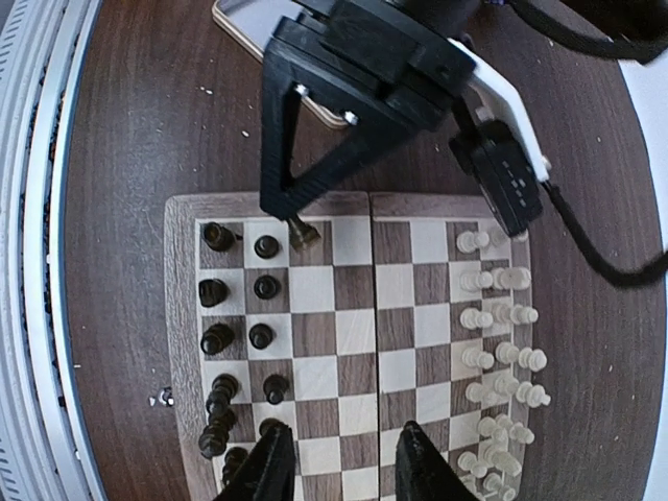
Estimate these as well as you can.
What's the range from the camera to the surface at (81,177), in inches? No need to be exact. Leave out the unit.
9

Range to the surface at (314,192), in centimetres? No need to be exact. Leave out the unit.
15

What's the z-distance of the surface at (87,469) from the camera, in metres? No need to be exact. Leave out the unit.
0.20

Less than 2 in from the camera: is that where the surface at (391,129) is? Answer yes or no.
no

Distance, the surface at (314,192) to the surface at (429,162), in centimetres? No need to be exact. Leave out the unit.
17

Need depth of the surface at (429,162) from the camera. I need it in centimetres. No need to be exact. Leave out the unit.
29

